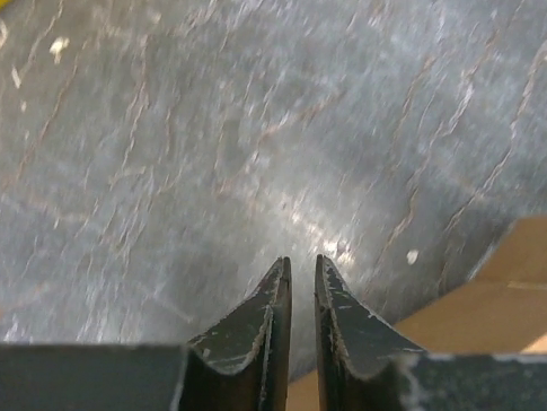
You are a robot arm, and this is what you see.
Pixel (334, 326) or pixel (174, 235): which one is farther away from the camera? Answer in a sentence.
Pixel (174, 235) is the farther one.
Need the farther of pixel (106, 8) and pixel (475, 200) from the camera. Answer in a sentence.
My answer is pixel (475, 200).
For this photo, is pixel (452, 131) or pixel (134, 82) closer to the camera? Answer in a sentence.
The closer one is pixel (134, 82).
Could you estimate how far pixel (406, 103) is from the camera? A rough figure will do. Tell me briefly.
Depth: 24 centimetres.
